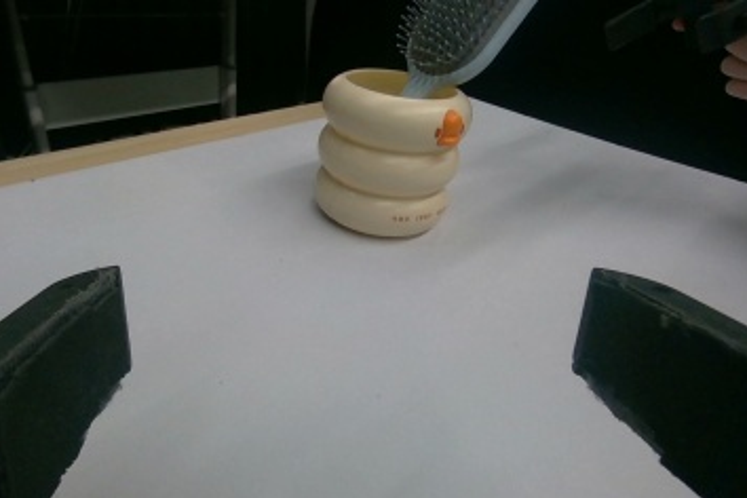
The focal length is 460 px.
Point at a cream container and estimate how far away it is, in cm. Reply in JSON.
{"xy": [389, 136], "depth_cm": 28.7}
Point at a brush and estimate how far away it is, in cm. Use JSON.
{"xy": [454, 34], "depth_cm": 30.2}
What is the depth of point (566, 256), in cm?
34.6
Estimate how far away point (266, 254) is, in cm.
30.7
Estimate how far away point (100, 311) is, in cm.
7.3
